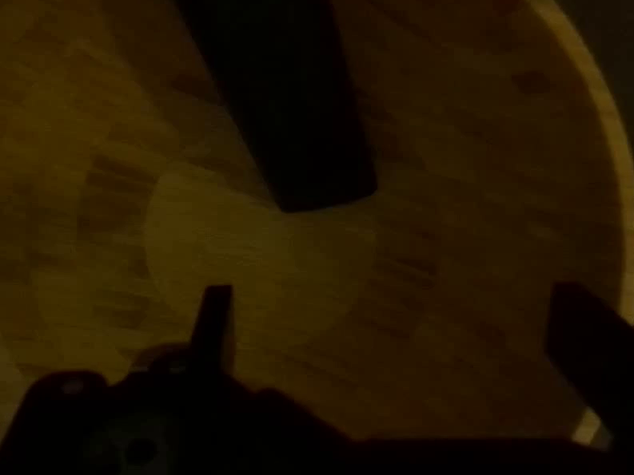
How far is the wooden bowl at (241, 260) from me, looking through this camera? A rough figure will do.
13 in.

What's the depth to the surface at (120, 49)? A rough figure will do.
10 in.

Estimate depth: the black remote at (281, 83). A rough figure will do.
10 in.

